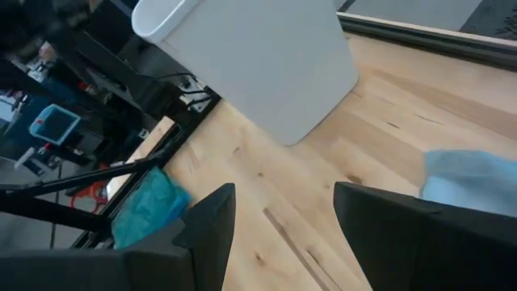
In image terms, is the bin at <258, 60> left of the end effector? yep
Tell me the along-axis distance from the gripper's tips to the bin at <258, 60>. about 25.6 cm
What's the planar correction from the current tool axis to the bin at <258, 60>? left 1.1 cm, up 4.3 cm
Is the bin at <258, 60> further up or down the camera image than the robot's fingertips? up
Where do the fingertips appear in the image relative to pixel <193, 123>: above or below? below
